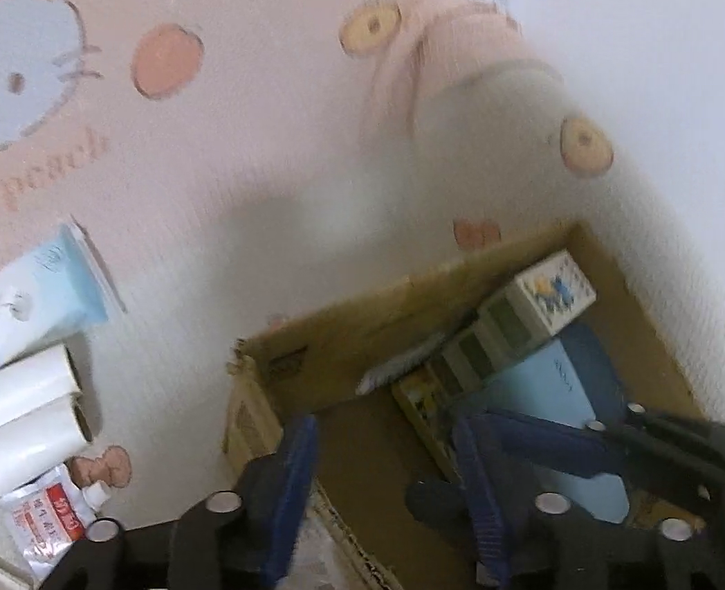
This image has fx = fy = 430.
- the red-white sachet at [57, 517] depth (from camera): 0.225 m
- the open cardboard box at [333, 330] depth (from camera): 0.203 m
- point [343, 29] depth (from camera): 0.372 m
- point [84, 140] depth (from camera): 0.296 m
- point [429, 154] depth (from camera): 0.427 m
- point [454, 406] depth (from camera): 0.348 m
